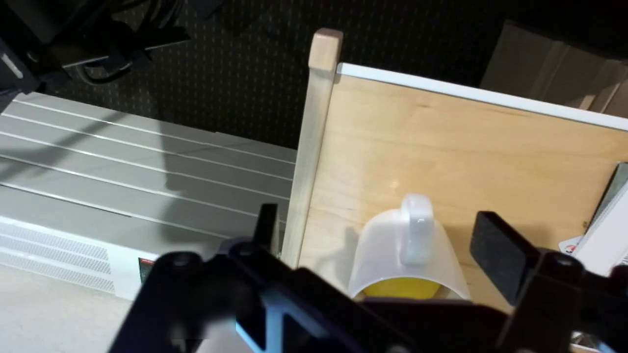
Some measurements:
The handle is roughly 2.0 cm across.
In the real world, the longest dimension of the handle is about 5.4 cm.
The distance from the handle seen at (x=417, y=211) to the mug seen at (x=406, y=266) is 4.1 cm.
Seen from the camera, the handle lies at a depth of 26.7 cm.
